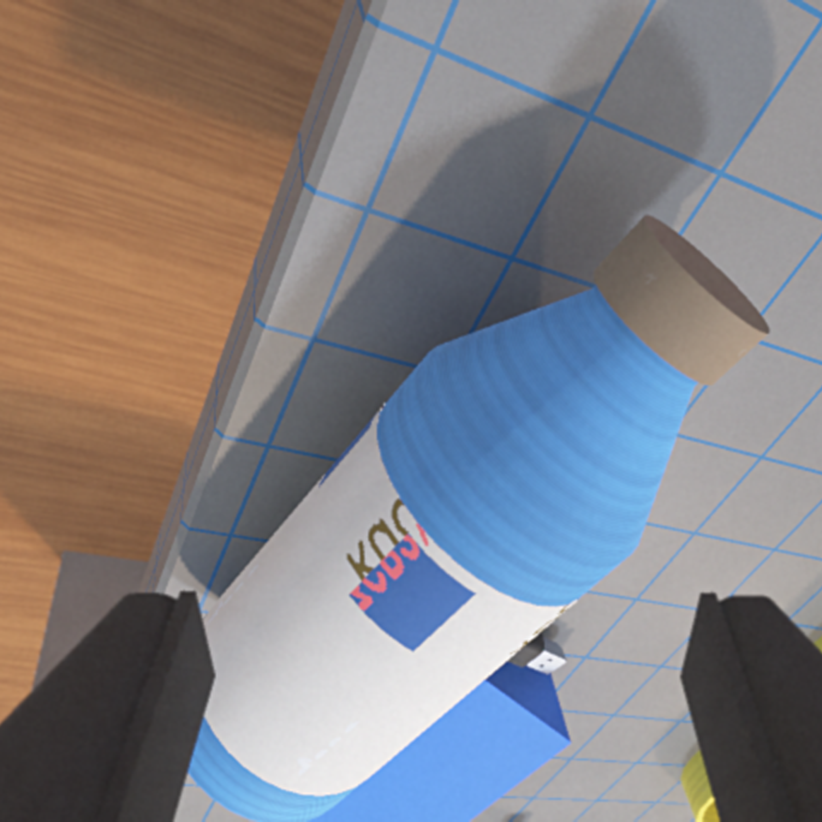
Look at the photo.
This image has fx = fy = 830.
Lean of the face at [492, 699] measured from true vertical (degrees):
64
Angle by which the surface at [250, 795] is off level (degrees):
18
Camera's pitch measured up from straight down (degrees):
41
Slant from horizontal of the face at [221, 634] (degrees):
85
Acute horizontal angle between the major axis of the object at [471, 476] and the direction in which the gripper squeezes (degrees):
53
